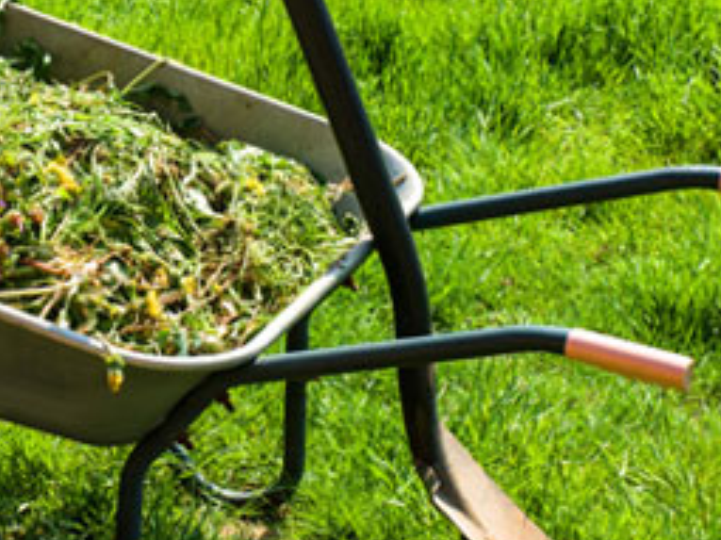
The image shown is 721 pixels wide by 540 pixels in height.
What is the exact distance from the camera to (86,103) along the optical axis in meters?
2.90

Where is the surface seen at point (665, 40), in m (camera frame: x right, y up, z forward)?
(0.65, 0.49, 4.61)

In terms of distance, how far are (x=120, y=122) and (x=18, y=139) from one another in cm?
17

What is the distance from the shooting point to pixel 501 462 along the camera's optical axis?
3336mm

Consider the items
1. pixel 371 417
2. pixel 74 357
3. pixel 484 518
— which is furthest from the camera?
pixel 371 417

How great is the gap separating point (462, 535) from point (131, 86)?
79 cm

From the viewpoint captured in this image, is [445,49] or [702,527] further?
[445,49]

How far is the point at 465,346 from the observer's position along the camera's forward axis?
233 cm

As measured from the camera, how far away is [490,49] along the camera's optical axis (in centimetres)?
459

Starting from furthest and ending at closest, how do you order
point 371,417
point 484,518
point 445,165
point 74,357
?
point 445,165 → point 371,417 → point 484,518 → point 74,357

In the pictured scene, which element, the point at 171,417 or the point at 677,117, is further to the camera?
the point at 677,117

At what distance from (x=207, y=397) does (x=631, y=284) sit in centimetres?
152

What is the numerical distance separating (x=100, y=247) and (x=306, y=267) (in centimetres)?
28

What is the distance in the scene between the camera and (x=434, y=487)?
2826 mm

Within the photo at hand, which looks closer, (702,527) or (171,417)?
(171,417)

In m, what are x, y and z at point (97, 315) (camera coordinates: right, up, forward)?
(-0.32, -0.06, 2.52)

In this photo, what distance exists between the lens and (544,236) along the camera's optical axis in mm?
4070

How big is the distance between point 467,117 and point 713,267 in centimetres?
78

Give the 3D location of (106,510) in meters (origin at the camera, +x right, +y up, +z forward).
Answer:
(-0.39, -0.37, 3.15)

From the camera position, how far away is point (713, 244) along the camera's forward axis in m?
3.89

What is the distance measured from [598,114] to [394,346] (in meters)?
2.23

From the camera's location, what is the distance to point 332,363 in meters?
2.41

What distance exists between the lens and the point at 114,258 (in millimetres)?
2611
